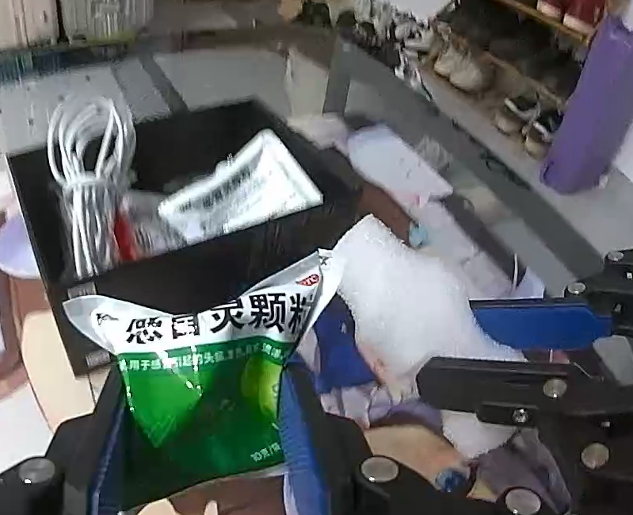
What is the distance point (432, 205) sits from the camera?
0.408 meters

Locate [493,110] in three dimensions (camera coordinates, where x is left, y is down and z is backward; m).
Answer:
(-0.672, -0.521, -1.654)

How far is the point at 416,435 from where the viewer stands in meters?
0.253

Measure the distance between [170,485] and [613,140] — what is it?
65.70 inches

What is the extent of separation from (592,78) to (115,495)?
1.491 metres

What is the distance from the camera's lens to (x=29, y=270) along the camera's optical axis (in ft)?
0.898

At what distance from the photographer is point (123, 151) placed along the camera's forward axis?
0.805ft

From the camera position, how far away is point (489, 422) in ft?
0.424

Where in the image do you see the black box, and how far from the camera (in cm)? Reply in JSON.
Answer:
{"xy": [181, 272], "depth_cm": 22.6}

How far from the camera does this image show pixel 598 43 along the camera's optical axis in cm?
111.1

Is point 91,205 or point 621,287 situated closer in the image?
point 621,287

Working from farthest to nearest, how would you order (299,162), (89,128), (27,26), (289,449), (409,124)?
(27,26) → (409,124) → (299,162) → (89,128) → (289,449)

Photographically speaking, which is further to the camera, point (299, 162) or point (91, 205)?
point (299, 162)

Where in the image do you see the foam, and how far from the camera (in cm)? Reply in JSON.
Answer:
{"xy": [403, 296], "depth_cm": 16.0}

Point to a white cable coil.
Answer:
[90,169]

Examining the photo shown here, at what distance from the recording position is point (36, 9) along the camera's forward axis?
4.211 feet

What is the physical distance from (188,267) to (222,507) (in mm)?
117

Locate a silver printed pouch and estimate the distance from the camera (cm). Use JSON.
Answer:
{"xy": [253, 193], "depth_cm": 28.2}

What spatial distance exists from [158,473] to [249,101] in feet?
0.936

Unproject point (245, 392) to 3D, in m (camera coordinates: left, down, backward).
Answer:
(0.015, 0.030, -0.105)

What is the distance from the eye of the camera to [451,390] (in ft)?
0.463
